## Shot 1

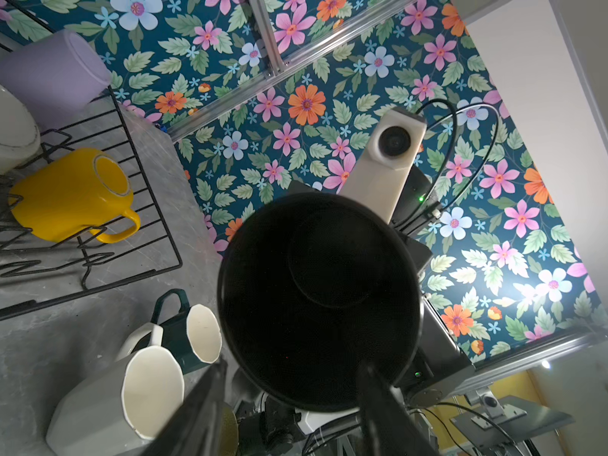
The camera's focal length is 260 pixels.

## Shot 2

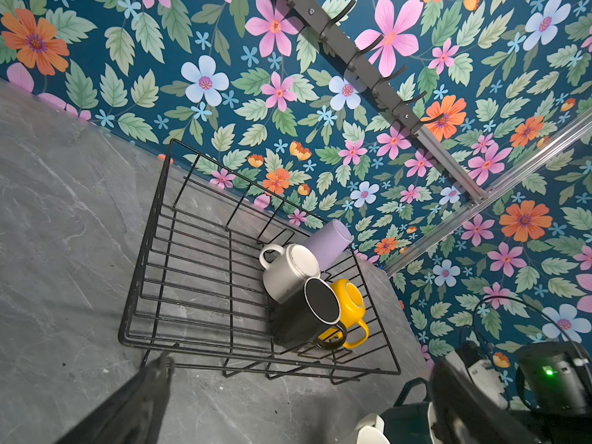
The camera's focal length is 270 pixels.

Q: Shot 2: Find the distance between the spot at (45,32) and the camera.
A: 445 mm.
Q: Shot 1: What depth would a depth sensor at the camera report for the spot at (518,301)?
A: 756 mm.
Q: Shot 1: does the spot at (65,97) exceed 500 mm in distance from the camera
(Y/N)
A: N.
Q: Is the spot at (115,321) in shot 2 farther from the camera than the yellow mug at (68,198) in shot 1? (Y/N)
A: Y.
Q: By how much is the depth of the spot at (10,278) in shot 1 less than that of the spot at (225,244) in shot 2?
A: 285 mm.
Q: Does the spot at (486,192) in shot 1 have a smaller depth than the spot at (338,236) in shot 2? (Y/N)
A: N.
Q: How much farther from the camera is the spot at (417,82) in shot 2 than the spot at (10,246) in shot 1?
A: 314 mm.
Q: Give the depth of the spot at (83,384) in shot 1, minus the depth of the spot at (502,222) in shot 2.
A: -555 mm.
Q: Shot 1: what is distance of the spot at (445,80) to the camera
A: 773 mm.
